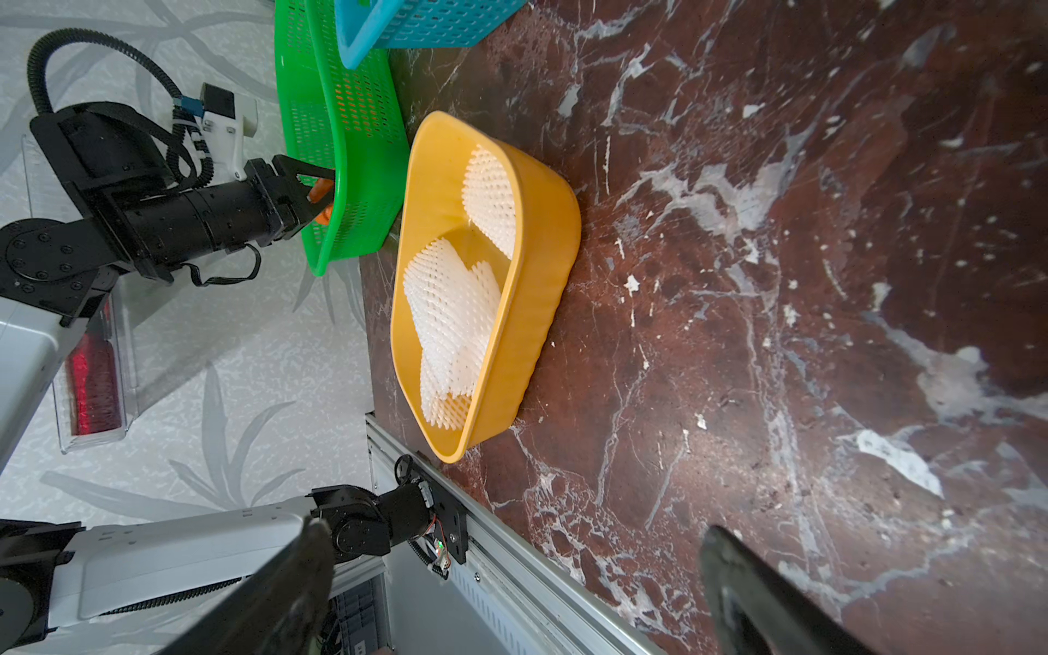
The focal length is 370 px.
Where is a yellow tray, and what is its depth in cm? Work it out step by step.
Position in the image: (533, 278)
Edges: (463, 453), (501, 142)
Size in the image = sqrt((501 - 463)^2 + (453 - 142)^2) = 313 px
Actual size ≈ 20.6 cm
Depth = focal length * actual size / size in the image = 370 * 20.6 / 313 = 24.4 cm
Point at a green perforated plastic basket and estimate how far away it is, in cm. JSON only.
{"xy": [340, 110], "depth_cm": 37.8}
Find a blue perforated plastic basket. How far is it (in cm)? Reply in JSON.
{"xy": [373, 23], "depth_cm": 23.2}
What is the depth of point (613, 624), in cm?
26.9
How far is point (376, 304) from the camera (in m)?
0.629
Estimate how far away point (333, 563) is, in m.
0.096
